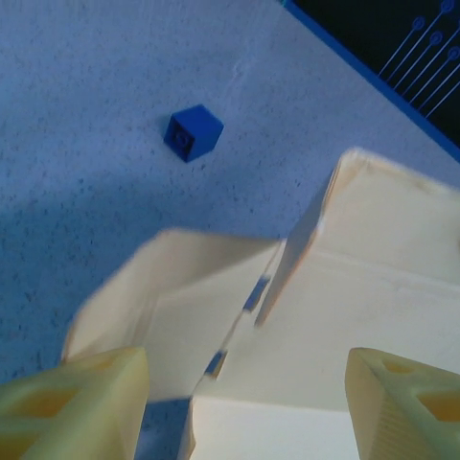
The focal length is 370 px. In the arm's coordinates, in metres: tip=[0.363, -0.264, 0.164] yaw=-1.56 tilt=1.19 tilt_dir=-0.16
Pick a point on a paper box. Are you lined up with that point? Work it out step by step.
Paper box: at (372, 272)
Spot straight below the gripper: (139, 452)
Gap right in the picture ≈ 0.053 m
Gap up in the picture ≈ 0.043 m
Picture right, in the arm's axes = (cos(yaw), sin(yaw)) = (cos(-1.56), sin(-1.56)) = (0.011, -1.000)
Picture up, in the arm's axes = (-sin(yaw), cos(yaw)) = (1.000, 0.011)
Move = gap right * picture right + gap up * picture up = 0.053 * (0.011, -1.000) + 0.043 * (1.000, 0.011) = (0.044, -0.053) m
Target = tip + move = (0.363, -0.264) + (0.044, -0.053) = (0.407, -0.317) m
Length of the move = sqrt(0.044^2 + (-0.053)^2) = 0.069 m
Lined up (within 0.02 m)? 0.069 >= 0.02, so no
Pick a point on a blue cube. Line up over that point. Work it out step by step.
Blue cube: at (194, 129)
Spot straight below the gripper: (139, 452)
Gap right in the picture ≈ -0.004 m
Gap up in the picture ≈ 0.237 m
Picture right, in the arm's axes = (cos(yaw), sin(yaw)) = (cos(-1.56), sin(-1.56)) = (0.011, -1.000)
Picture up, in the arm's axes = (-sin(yaw), cos(yaw)) = (1.000, 0.011)
Move = gap right * picture right + gap up * picture up = -0.004 * (0.011, -1.000) + 0.237 * (1.000, 0.011) = (0.237, 0.007) m
Target = tip + move = (0.363, -0.264) + (0.237, 0.007) = (0.600, -0.257) m
Length of the move = sqrt(0.237^2 + 0.007^2) = 0.237 m
Lined up before moving (within 0.02 m)? 0.237 >= 0.02, so no
